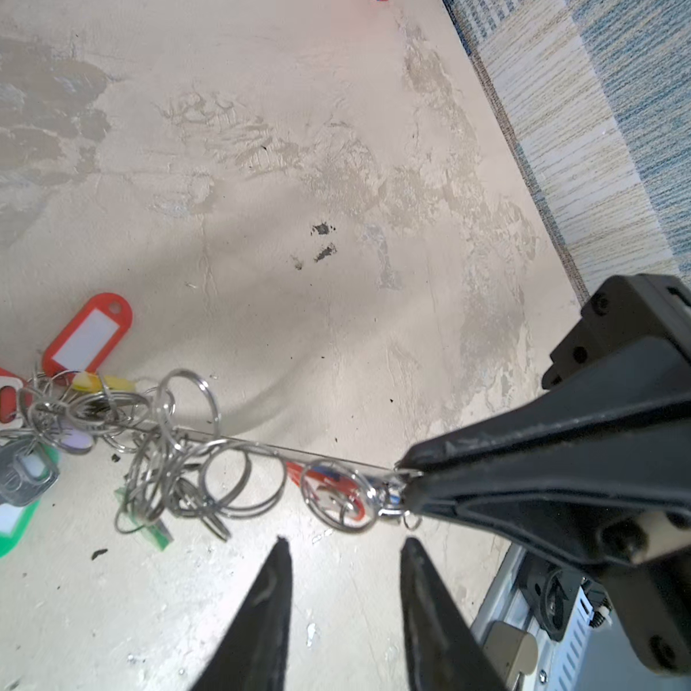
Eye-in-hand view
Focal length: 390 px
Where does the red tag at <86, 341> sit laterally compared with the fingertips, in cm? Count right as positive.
-12.9
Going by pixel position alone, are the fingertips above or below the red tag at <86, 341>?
below
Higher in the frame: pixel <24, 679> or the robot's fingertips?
the robot's fingertips
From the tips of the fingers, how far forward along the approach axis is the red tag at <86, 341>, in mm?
114
